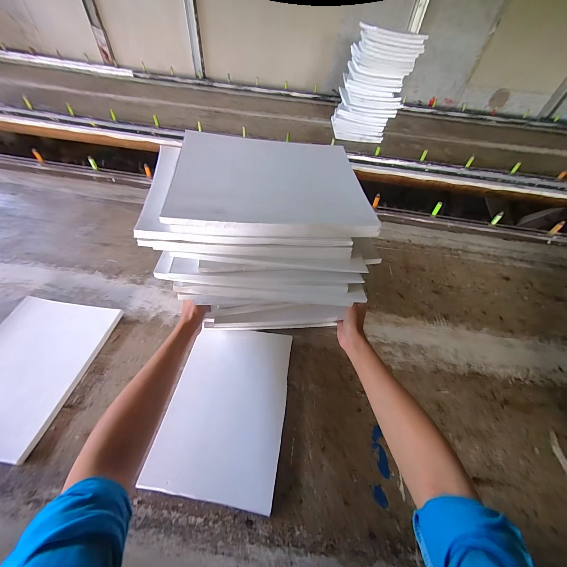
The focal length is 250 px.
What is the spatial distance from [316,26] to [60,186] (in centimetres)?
179.6

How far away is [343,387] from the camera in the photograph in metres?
0.484

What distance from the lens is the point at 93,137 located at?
3.883 feet

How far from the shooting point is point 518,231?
80.5 centimetres

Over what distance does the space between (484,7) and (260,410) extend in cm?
239.7

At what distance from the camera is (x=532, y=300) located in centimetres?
65.1

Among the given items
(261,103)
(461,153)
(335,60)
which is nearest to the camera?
(461,153)

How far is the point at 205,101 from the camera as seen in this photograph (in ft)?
4.731

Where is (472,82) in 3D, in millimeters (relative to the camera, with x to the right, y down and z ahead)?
(1307, -1395, 1745)

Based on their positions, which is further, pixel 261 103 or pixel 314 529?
pixel 261 103

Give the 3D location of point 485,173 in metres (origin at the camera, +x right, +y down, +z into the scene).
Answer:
(0.840, -0.457, 1.049)

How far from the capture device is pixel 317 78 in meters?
1.795

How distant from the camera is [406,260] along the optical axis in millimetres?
714

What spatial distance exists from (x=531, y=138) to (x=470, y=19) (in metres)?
0.802

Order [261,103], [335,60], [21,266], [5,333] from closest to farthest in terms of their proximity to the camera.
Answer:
[5,333], [21,266], [261,103], [335,60]

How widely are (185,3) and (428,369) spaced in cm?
246.2

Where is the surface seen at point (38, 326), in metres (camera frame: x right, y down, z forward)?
(-0.479, 0.085, 0.492)

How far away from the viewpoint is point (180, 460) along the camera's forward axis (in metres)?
0.390

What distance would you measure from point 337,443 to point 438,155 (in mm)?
1403

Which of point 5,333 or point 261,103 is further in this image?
point 261,103

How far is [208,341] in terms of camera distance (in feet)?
1.621

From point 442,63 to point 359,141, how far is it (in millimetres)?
1137

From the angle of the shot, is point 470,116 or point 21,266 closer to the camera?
point 21,266
